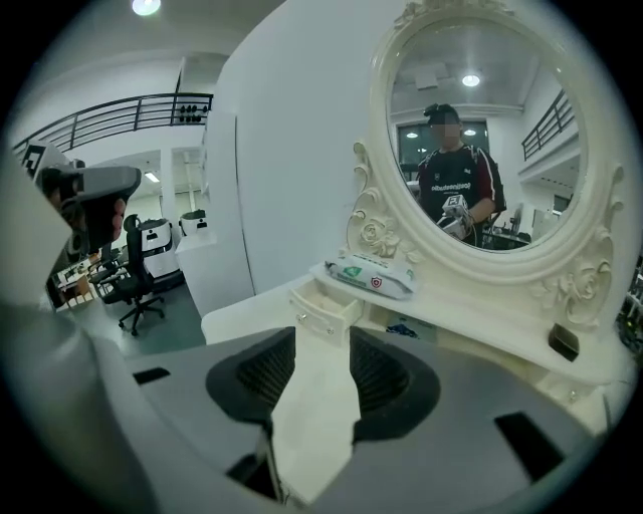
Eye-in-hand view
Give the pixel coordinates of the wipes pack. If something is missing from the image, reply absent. column 369, row 275
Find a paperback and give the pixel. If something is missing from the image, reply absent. absent
